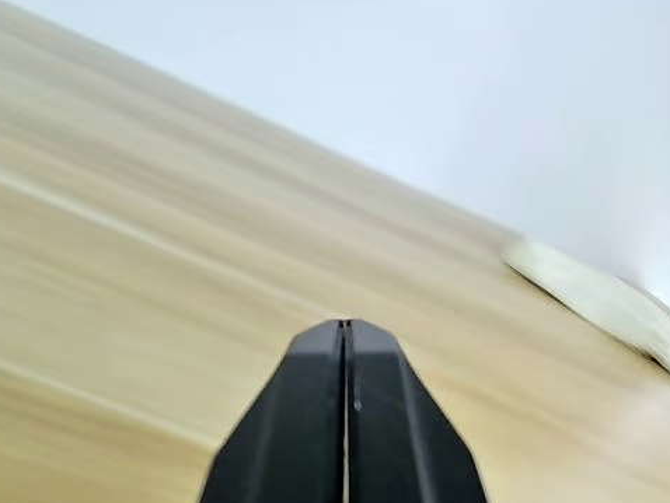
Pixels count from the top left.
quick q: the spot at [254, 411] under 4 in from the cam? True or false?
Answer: true
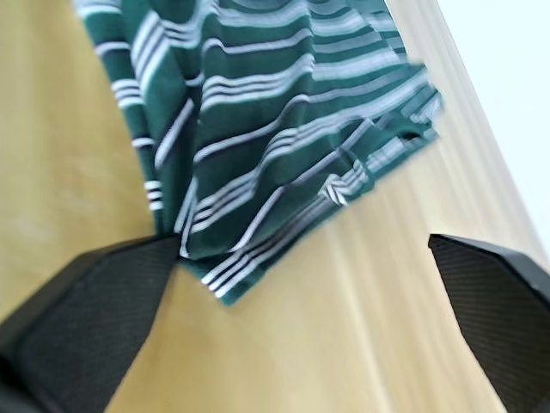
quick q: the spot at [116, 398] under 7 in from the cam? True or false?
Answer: true
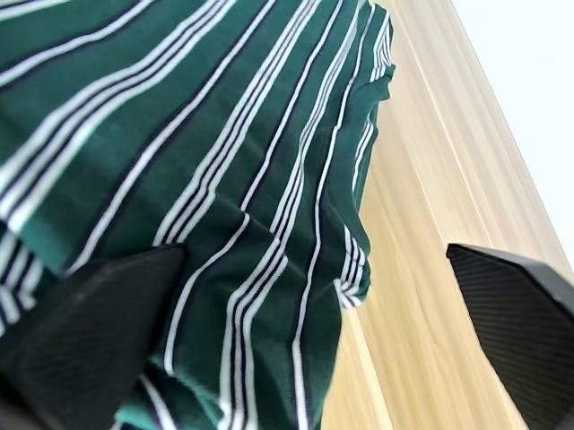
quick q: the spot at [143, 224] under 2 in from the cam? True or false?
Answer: false
